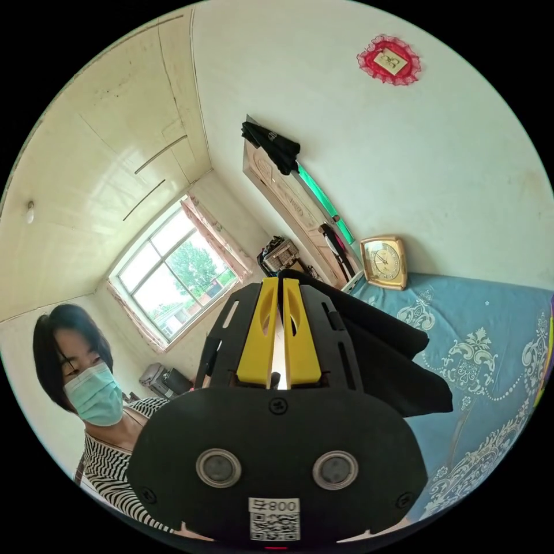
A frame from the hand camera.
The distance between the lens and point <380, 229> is 101 cm.
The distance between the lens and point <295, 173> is 123 cm.
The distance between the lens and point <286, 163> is 115 cm.
